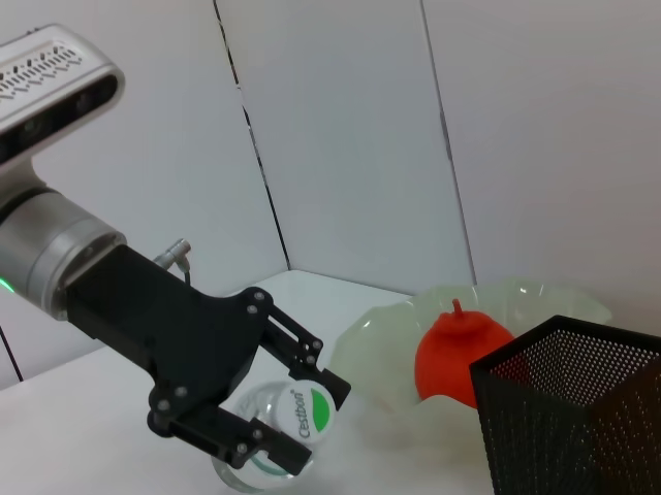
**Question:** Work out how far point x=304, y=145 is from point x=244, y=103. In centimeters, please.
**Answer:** Looks like 14.8 centimeters.

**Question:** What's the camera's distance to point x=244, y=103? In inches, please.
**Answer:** I'd say 36.0 inches.

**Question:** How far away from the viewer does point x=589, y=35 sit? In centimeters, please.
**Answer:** Roughly 45.9 centimeters from the viewpoint.

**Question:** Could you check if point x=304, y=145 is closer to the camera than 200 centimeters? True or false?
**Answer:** True.

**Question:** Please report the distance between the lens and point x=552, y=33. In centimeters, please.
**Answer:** Estimated at 48.2 centimeters.

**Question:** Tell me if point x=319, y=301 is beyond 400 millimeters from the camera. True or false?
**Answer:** True.

